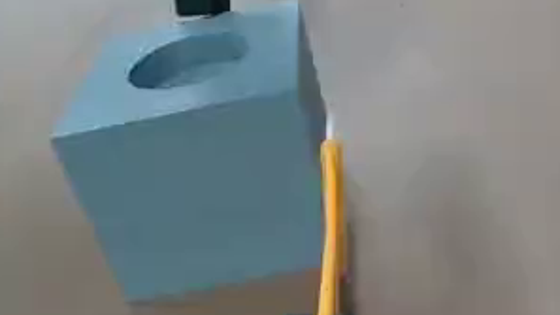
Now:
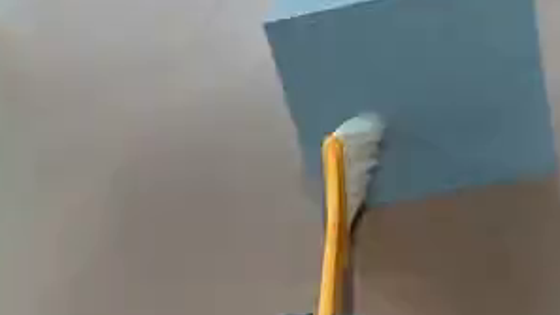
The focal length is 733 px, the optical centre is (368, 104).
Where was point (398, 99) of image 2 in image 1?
[187, 202]
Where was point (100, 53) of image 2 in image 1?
out of view
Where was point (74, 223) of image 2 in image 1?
out of view
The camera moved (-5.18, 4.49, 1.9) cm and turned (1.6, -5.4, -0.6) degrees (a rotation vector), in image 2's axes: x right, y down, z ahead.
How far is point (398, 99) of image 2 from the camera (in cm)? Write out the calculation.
Same point in image 1: (187, 202)
Lens distortion: small
Without the rotation = (187, 202) rotated by (-1.6, 5.4, 0.6) degrees = (257, 219)
Parallax in x = 257 - 398 = -141 px
Pixels from centre = 257 - 368 = -111 px
Depth = (focal length * move right - pixels from centre * move ahead) / parallax = (733 * (-5.18) - (-111) * 1.9) / (-141) = (-3796.94 - (-210.9)) / (-141) = -3586.04 / (-141) = 25.4 cm
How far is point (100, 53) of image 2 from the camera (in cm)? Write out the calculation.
Same point in image 1: out of view, so can't triangulate
Depth ~ 55.7 cm
